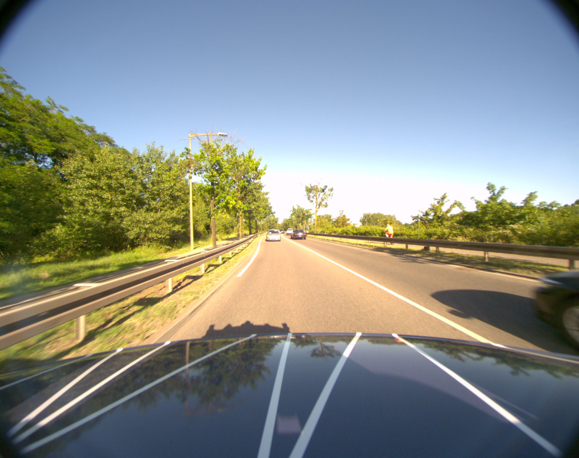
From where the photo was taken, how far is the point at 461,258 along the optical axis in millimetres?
9014

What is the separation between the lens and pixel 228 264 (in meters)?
8.79

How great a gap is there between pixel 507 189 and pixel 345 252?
37.0 ft

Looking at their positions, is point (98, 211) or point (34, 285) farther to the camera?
point (98, 211)

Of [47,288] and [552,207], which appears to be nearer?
[47,288]

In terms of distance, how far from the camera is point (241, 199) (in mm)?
21293

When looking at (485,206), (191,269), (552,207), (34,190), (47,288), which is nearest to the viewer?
(191,269)

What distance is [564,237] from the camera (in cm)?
846

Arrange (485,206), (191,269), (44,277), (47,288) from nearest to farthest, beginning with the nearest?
1. (191,269)
2. (47,288)
3. (44,277)
4. (485,206)

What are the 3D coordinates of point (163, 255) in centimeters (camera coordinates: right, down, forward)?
(-808, 155, 1295)

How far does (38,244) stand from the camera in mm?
8952

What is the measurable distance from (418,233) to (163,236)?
1820cm

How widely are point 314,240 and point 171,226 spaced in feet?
51.6

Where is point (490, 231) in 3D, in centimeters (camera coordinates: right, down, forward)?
(1145, 1, 1164)

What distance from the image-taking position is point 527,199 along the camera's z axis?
10.3 meters

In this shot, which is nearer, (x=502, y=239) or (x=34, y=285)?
(x=34, y=285)

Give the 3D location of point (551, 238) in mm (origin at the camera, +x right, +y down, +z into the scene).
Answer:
(11761, 315, 9164)

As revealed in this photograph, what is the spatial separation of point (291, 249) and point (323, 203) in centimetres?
2087

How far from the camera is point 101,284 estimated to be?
606cm

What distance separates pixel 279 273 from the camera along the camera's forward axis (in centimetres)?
755

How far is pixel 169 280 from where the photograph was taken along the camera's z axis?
13.5 ft

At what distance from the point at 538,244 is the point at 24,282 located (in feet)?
62.2

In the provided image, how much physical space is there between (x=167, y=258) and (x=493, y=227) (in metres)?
18.8
